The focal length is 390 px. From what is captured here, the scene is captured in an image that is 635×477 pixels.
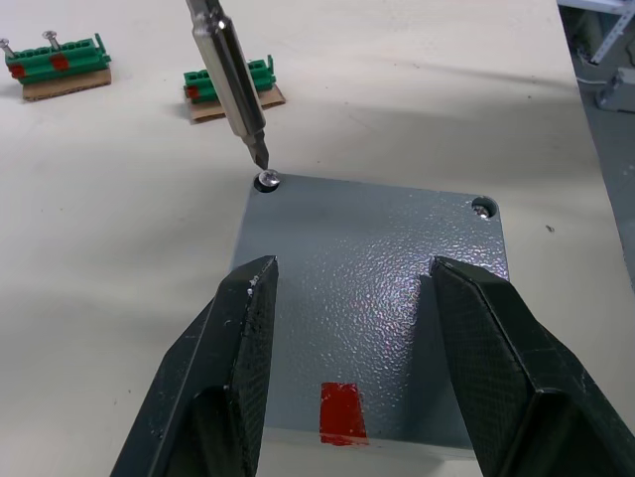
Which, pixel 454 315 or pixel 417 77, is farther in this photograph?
pixel 417 77

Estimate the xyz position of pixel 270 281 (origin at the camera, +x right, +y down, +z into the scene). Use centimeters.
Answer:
(-1.1, 1.0, 9.0)

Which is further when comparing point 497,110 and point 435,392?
point 497,110

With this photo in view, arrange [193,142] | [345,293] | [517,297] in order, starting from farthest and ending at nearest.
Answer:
[193,142] → [345,293] → [517,297]

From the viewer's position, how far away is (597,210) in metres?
0.193

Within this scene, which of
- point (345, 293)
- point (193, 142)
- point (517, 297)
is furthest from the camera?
point (193, 142)

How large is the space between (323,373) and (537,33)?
0.973 ft

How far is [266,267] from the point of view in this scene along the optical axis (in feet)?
0.290

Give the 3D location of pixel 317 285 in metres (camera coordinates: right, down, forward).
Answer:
(0.000, 0.012, 0.098)

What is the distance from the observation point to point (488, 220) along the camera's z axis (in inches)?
4.53

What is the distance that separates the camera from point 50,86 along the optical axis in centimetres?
20.4

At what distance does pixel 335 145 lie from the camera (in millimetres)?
203

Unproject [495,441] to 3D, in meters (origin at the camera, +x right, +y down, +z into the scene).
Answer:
(0.030, 0.034, 0.064)

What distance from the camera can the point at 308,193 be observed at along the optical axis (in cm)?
11.5

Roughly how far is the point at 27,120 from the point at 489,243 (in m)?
0.229

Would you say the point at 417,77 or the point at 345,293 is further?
the point at 417,77

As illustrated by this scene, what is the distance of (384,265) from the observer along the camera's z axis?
10.2cm

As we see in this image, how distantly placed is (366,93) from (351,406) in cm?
18.6

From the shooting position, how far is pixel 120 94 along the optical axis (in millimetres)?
218

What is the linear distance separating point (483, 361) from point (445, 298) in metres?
0.023

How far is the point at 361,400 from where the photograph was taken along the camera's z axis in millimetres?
84

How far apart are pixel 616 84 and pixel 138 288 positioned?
1.477m

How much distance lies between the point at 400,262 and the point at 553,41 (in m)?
0.260
